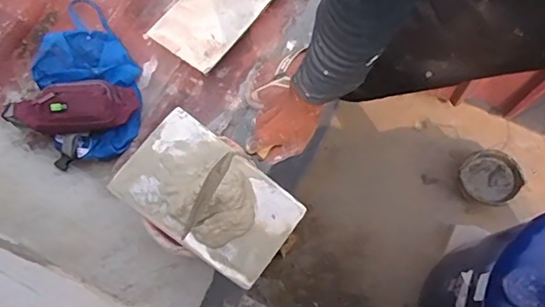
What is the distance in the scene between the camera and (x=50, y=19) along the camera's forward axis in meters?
1.364

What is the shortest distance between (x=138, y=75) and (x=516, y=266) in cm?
105.1

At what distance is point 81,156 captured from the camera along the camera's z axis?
1.183 m

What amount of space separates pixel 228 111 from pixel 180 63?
17.9 cm

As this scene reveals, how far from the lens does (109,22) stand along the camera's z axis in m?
1.339

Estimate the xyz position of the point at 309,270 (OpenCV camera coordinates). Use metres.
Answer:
(0.151, 0.479, 2.032)

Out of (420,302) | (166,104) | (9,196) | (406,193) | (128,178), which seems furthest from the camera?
(406,193)

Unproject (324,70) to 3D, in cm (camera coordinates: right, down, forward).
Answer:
(6.1, -9.9, 58.8)

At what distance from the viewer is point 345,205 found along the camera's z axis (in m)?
2.156

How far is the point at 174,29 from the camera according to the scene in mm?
1252

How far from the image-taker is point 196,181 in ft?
3.065

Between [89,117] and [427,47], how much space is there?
30.66 inches

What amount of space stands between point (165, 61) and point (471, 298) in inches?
41.17

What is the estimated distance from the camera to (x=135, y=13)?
1348 mm

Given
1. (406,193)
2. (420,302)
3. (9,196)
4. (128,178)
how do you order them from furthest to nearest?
(406,193) → (420,302) → (9,196) → (128,178)

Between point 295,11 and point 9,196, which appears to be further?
point 295,11

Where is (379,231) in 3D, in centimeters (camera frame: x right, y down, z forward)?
(45.3, 33.3, 210.4)

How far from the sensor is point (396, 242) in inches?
81.98

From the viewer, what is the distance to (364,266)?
80.45 inches

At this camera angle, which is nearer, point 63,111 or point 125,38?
point 63,111

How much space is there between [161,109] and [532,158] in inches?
64.67

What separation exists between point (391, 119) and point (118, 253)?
5.034 ft
